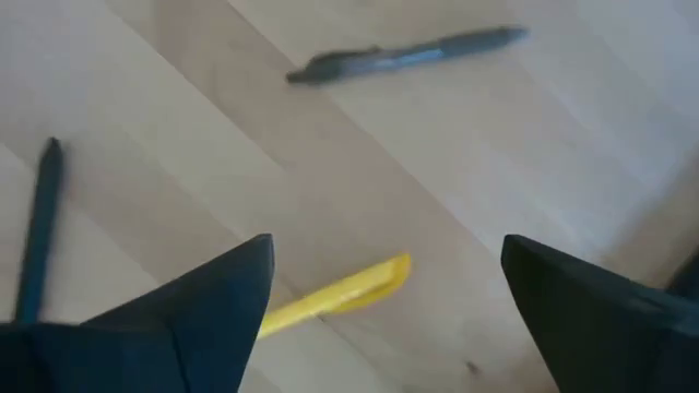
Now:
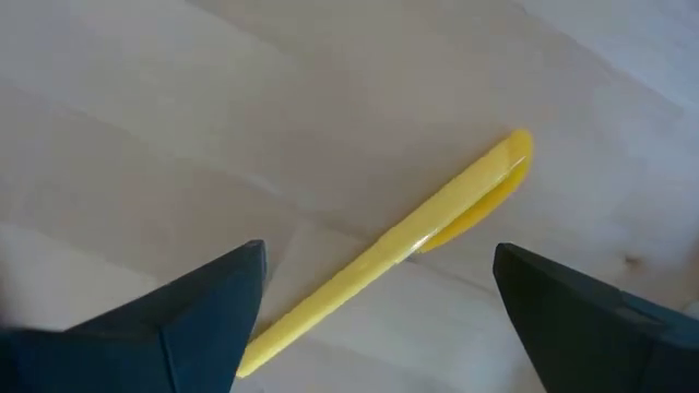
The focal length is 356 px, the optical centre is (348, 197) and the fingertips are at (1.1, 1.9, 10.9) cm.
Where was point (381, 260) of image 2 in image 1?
[302, 310]
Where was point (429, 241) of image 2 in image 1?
[334, 308]
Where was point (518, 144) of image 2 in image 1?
[401, 263]
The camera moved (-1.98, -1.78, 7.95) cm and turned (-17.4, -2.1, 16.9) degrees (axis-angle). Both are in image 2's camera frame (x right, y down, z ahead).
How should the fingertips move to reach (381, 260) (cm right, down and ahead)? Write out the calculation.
In image 1: (302, 310)
Lens distortion: small
Without the rotation = (302, 310) rotated by (17.4, 2.1, -16.9) degrees = (335, 206)
Shift in y = 206 - 260 = -54 px
Pixels from centre = 206 - 197 = 9 px
Depth = (focal length * move down - pixels from centre * move ahead) / shift = (356 * (-1.78) - 9 * 7.95) / (-54) = (-633.68 - 71.55) / (-54) = -705.23 / (-54) = 13.1 cm
Right of the camera = (x - centre x) * depth / focal length = (381 - 348) * 13.1 / 356 = 1.2 cm
Down from the camera = (y - centre y) * depth / focal length = (260 - 197) * 13.1 / 356 = 2.3 cm
From the fingertips = (right, down, depth) - fingertips = (1.2, 2.3, 13.1) - (1.1, 1.9, 10.9) = (0.1, 0.4, 2.2) cm
Would closing now pinch that exact spot? no
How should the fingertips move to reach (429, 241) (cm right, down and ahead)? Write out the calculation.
In image 1: (334, 308)
Lens distortion: small
Without the rotation = (334, 308) rotated by (17.4, 2.1, -16.9) degrees = (363, 195)
Shift in x = 363 - 429 = -66 px
Pixels from centre = 363 - 348 = 15 px
Depth = (focal length * move right - pixels from centre * move ahead) / shift = (356 * (-1.98) - 15 * 7.95) / (-66) = (-704.88 - 119.25) / (-66) = -824.13 / (-66) = 12.5 cm
Right of the camera = (x - centre x) * depth / focal length = (429 - 348) * 12.5 / 356 = 2.8 cm
Down from the camera = (y - centre y) * depth / focal length = (241 - 197) * 12.5 / 356 = 1.5 cm
From the fingertips = (right, down, depth) - fingertips = (2.8, 1.5, 12.5) - (1.1, 1.9, 10.9) = (1.7, -0.4, 1.6) cm
Would closing now pinch that exact spot? no
